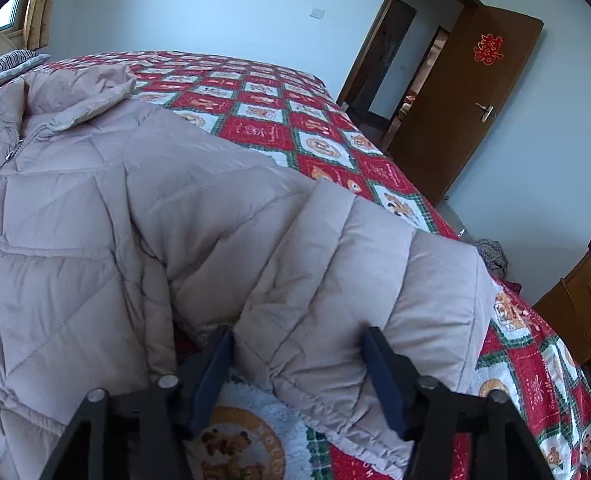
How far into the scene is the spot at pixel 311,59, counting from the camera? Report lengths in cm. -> Close to 175.2cm.
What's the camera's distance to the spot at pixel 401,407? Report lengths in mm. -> I'd say 61mm.
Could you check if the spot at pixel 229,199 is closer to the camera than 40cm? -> yep
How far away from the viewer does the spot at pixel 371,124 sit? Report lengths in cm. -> 375.3cm.
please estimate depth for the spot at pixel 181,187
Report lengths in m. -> Depth: 0.150m.
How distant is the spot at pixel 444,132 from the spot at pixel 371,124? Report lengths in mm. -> Best guess: 2125mm.
